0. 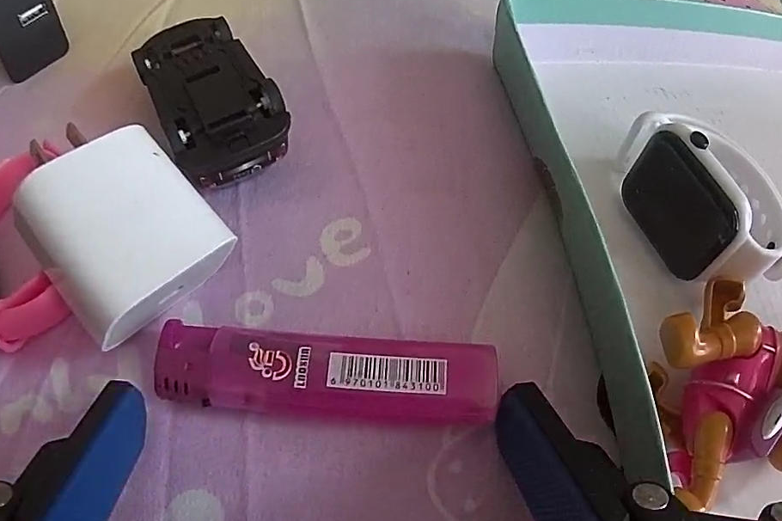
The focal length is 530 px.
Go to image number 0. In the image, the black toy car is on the left.
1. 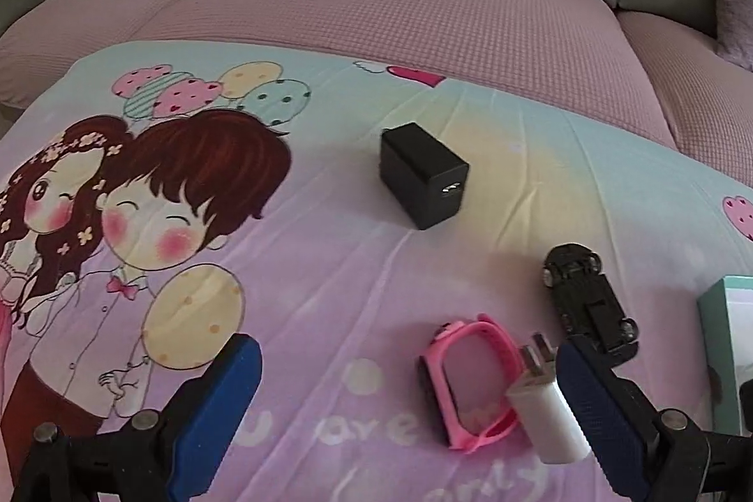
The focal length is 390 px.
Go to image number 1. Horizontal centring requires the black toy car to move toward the left.
